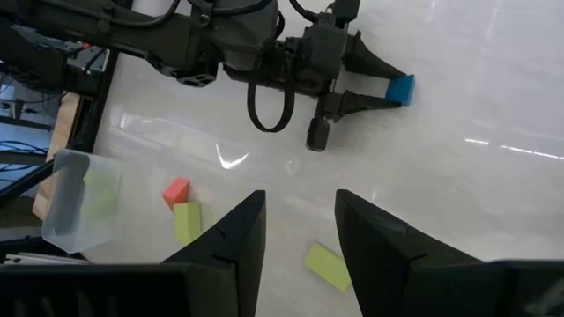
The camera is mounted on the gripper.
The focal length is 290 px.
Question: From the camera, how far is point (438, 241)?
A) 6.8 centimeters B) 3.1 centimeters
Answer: A

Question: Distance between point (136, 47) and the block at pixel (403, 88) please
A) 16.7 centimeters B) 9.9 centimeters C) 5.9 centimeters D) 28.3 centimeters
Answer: D

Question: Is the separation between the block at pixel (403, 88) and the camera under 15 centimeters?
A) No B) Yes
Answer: A

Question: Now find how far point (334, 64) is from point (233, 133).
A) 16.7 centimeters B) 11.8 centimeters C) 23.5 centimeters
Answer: C

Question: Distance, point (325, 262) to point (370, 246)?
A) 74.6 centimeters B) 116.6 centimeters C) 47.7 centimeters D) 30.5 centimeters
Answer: D

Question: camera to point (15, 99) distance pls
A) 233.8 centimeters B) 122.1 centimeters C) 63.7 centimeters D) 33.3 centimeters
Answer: A

